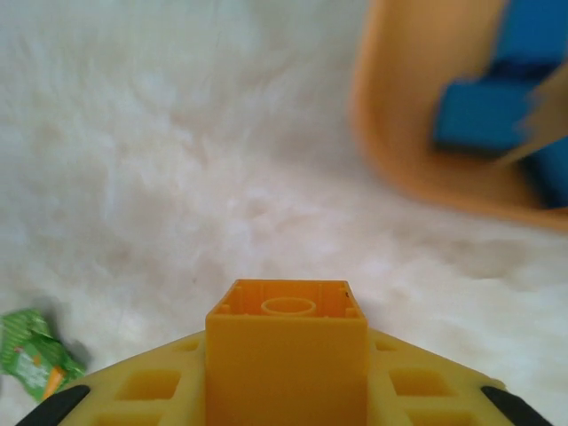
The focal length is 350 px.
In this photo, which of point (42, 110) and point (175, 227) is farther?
point (42, 110)

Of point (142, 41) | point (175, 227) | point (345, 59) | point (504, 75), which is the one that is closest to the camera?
point (504, 75)

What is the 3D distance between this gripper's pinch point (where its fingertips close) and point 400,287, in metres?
0.140

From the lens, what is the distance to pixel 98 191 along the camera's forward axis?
0.277 metres

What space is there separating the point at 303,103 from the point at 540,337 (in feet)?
0.655

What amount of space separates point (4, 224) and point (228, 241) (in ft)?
0.690

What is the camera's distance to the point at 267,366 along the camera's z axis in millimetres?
64

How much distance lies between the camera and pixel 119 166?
27.3 centimetres

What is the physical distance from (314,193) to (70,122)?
0.712 ft

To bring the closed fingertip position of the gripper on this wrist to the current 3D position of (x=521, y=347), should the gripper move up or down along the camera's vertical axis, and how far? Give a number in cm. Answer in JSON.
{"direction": "down", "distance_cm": 3.8}

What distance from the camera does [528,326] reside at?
19.5cm

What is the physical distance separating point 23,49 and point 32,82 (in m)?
0.034

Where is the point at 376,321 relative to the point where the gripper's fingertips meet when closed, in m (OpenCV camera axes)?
(0.057, 0.030, 0.122)

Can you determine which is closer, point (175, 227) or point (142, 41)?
point (175, 227)

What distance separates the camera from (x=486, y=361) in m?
0.199

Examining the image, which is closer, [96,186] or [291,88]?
[291,88]

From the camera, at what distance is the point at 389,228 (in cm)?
21.8

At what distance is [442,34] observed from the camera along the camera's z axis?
0.215 metres

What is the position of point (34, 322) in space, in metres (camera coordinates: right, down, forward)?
(-0.190, 0.080, 0.262)

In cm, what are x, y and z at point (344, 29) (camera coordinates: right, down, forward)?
(4.1, -12.7, 23.5)

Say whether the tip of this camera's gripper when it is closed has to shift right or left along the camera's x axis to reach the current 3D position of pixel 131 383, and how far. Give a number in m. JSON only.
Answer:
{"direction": "left", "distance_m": 0.029}

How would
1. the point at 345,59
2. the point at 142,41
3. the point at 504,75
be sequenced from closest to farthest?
the point at 504,75 → the point at 345,59 → the point at 142,41

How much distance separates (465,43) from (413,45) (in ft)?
0.100

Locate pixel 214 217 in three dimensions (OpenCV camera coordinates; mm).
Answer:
(-50, 1, 249)

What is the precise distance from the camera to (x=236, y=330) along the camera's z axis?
0.063 meters

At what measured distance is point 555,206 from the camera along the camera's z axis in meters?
0.178

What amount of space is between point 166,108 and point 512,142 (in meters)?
0.229
